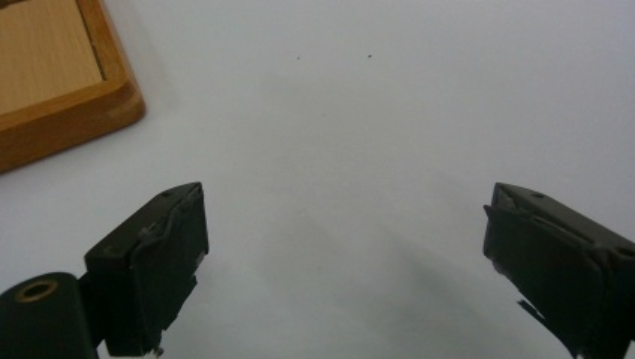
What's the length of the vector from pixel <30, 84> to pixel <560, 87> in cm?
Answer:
25.5
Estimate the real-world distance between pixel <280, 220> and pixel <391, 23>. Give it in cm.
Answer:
14.0
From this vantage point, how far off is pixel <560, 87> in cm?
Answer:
17.4
